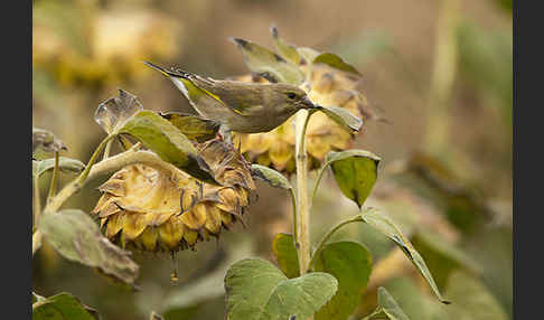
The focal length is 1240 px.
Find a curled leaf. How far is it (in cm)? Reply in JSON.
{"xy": [86, 244], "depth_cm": 84.8}
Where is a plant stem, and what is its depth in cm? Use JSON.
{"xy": [302, 193], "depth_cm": 104.4}
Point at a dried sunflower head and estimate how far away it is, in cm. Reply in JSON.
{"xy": [175, 203], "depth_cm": 96.6}
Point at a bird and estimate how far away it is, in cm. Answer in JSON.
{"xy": [237, 100], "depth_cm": 105.1}
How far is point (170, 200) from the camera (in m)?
0.968
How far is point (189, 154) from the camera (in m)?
0.877
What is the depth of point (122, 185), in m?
0.981
